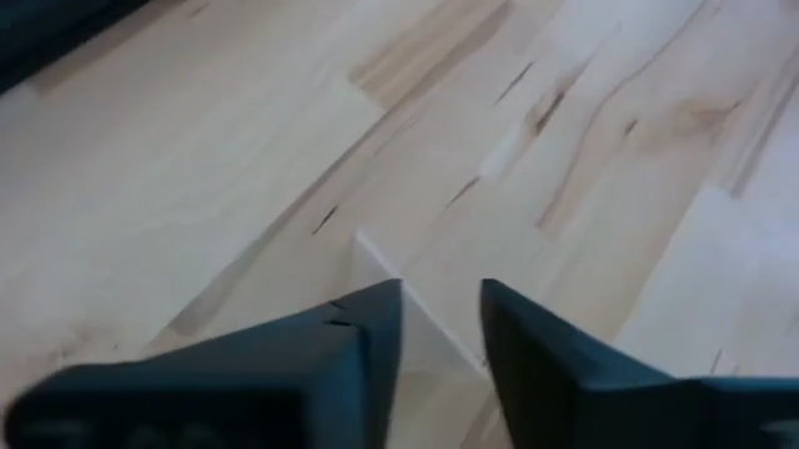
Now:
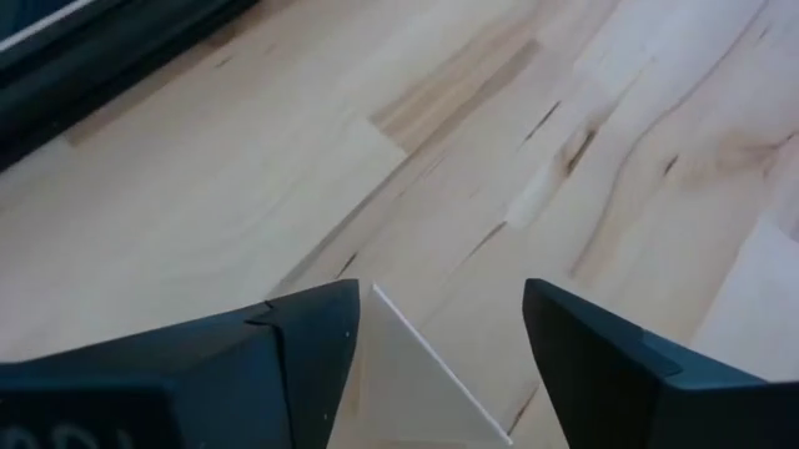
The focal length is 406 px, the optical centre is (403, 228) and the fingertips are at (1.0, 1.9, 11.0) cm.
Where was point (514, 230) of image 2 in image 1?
[488, 184]
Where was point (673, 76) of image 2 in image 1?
[637, 43]
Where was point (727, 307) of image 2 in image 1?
[672, 261]
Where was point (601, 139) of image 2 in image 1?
[568, 100]
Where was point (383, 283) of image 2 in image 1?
[367, 232]
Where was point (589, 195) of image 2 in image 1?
[557, 153]
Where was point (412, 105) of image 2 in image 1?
[389, 63]
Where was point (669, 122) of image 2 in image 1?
[632, 87]
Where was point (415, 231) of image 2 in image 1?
[394, 184]
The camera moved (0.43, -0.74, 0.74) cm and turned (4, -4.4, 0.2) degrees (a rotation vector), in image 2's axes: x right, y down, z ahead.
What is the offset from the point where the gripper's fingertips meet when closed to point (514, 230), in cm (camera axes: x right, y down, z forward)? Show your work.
Same point in image 1: (488, 184)
Lens distortion: small
Without the rotation = (488, 184) rotated by (-4, 4.4, -0.2) degrees = (521, 212)
Parallax in y = 212 - 230 = -18 px
Pixels from centre = 212 - 228 = -16 px
Depth = (focal length * move down - pixels from centre * move ahead) / parallax = (406 * (-0.74) - (-16) * 0.74) / (-18) = (-300.44 - (-11.84)) / (-18) = -288.6 / (-18) = 16.0 cm
Right of the camera = (x - centre x) * depth / focal length = (514 - 403) * 16.0 / 406 = 4.4 cm
Down from the camera = (y - centre y) * depth / focal length = (230 - 228) * 16.0 / 406 = 0.1 cm
Offset = (right, down, depth) - fingertips = (4.4, 0.1, 16.0) - (1.0, 1.9, 11.0) = (3.4, -1.8, 5.0) cm
Between the fingers? no
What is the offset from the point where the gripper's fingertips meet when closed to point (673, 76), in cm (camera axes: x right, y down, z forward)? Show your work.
Same point in image 1: (637, 43)
Lens distortion: small
Without the rotation = (637, 43) rotated by (-4, 4.4, -0.2) degrees = (672, 67)
Parallax in y = 67 - 76 = -9 px, too small to triangulate
Estimated depth: about 19.9 cm
Right of the camera: about 13.5 cm
Down from the camera: about -7.6 cm
Offset = (right, down, depth) - fingertips = (13.5, -7.6, 19.9) - (1.0, 1.9, 11.0) = (12.5, -9.5, 8.9) cm
Between the fingers? no
